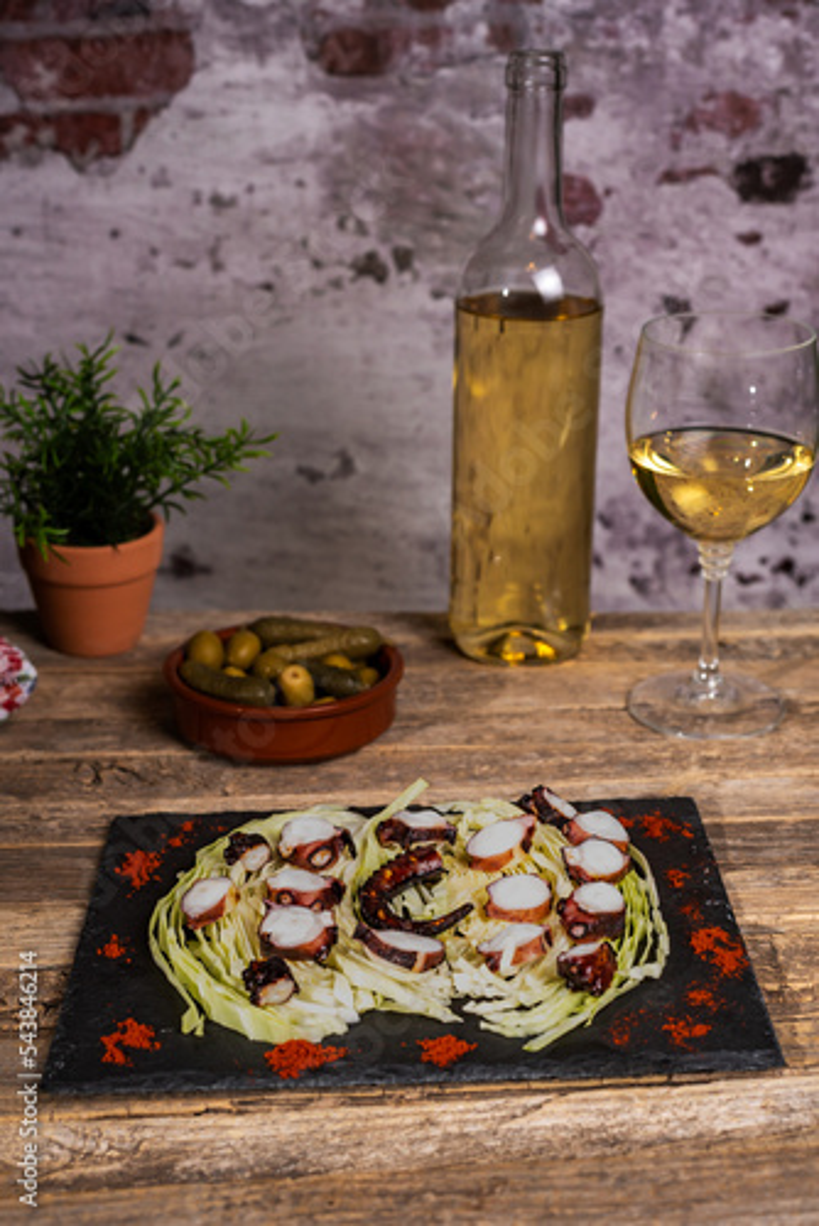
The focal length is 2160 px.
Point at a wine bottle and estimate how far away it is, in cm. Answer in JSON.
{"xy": [528, 400], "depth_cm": 108.9}
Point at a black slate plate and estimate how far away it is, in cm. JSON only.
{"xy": [388, 1040], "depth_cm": 82.8}
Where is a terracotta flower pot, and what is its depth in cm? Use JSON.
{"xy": [94, 592], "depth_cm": 113.7}
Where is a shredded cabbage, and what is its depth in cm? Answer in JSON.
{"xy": [376, 977], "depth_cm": 85.3}
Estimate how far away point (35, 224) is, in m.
1.509
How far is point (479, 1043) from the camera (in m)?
0.825
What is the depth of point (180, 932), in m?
0.884
